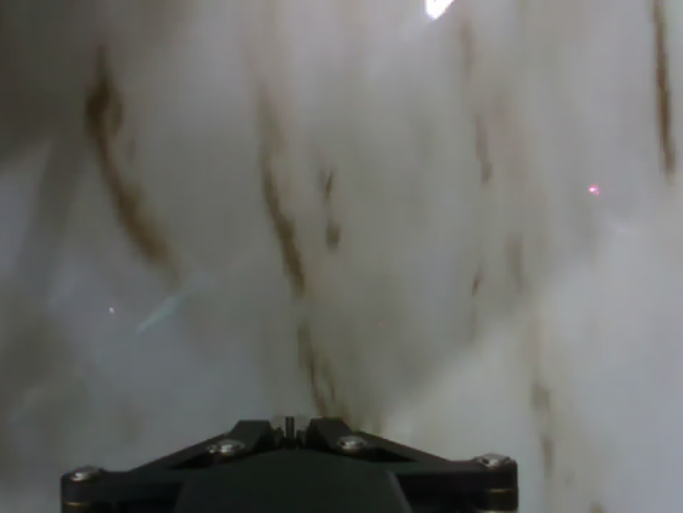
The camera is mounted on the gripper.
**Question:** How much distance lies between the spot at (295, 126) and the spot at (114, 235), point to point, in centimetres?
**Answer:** 10 cm

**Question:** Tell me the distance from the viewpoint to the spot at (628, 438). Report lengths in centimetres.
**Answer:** 34 cm

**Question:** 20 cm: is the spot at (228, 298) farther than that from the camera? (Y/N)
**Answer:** Y

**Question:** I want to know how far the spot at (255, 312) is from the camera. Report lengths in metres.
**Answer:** 0.32 m

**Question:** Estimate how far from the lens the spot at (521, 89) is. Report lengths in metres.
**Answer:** 0.33 m

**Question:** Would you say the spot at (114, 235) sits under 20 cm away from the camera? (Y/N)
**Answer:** N

